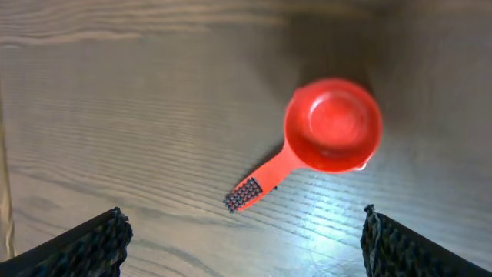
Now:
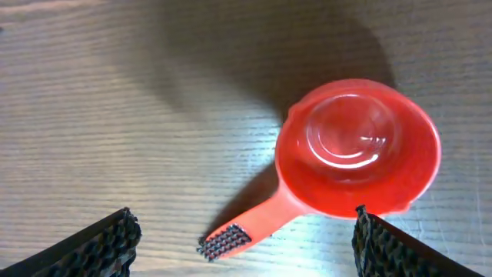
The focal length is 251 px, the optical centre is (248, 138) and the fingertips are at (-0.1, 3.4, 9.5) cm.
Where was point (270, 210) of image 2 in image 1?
[277, 163]
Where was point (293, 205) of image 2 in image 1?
[292, 159]
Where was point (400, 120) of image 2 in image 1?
[369, 118]
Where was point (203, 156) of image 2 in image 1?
[243, 125]
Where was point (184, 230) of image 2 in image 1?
[216, 186]
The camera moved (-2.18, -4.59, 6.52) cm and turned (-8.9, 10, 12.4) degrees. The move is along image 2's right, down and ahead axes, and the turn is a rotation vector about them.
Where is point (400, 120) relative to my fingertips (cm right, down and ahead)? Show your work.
In image 1: (369, 118)
Lens distortion: small
Corrected for the turn = (369, 118) rotated by (8.9, -10, -12.4) degrees = (311, 60)
Disparity in x = 311 − 400 = -89 px
Pixels from centre = 311 − 248 = 63 px
Depth = (focal length × move right − pixels from centre × move ahead) / disparity = (251 × (-2.18) − 63 × 6.52) / (-89) = (-547.18 − 410.76) / (-89) = -957.94 / (-89) = 10.8 cm
Right of the camera ≈ 6.7 cm
Down from the camera ≈ -0.8 cm
From the fingertips = (right, down, depth) − fingertips = (6.7, -0.8, 10.8) − (-0.1, 3.4, 9.5) = (6.8, -4.2, 1.3) cm
Between the fingers? no
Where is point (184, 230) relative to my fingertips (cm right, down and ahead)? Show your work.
In image 1: (216, 186)
Lens distortion: small
Corrected for the turn = (216, 186) rotated by (8.9, -10, -12.4) degrees = (179, 158)
Disparity in y = 158 − 230 = -72 px
Pixels from centre = 158 − 138 = 20 px
Depth = (focal length × move down − pixels from centre × move ahead) / disparity = (251 × (-4.59) − 20 × 6.52) / (-72) = (-1152.09 − 130.4) / (-72) = -1282.49 / (-72) = 17.8 cm
Right of the camera = (x − centre x) × depth / focal length = (184 − 248) × 17.8 / 251 = -4.5 cm
Down from the camera = (y − centre y) × depth / focal length = (230 − 138) × 17.8 / 251 = 6.5 cm
From the fingertips = (right, down, depth) − fingertips = (-4.5, 6.5, 17.8) − (-0.1, 3.4, 9.5) = (-4.4, 3.1, 8.3) cm
Between the fingers? no
